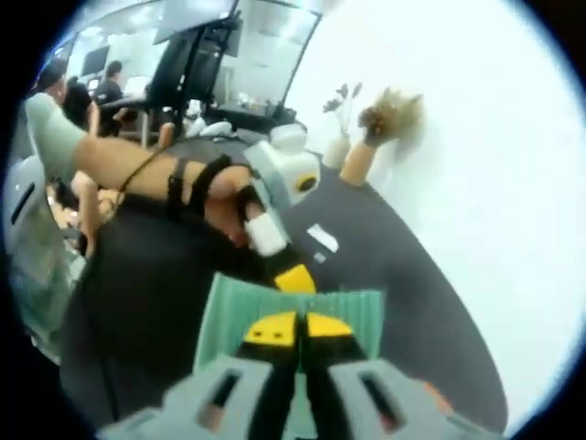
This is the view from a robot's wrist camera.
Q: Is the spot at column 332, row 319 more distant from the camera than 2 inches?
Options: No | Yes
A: Yes
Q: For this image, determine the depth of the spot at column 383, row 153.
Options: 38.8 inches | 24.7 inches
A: 24.7 inches
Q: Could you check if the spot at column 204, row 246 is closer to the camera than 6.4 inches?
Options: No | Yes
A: No
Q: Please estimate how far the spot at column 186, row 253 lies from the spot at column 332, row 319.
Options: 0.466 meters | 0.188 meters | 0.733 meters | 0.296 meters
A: 0.188 meters
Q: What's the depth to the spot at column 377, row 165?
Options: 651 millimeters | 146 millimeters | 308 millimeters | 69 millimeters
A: 651 millimeters
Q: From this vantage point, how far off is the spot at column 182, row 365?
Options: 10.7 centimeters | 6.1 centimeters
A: 10.7 centimeters
